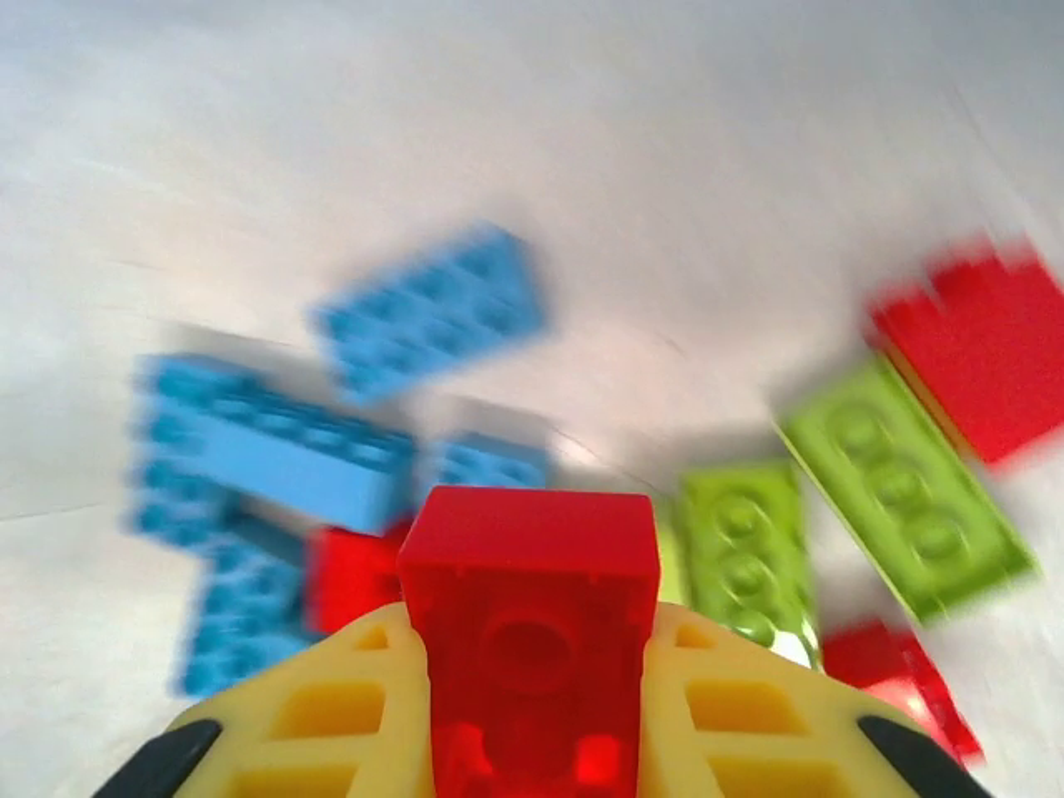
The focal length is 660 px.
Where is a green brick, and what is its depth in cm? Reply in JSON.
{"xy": [870, 444], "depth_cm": 16.7}
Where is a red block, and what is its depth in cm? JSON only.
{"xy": [529, 586], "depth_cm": 7.3}
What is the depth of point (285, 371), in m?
0.22
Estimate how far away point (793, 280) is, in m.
0.18
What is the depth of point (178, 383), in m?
0.21
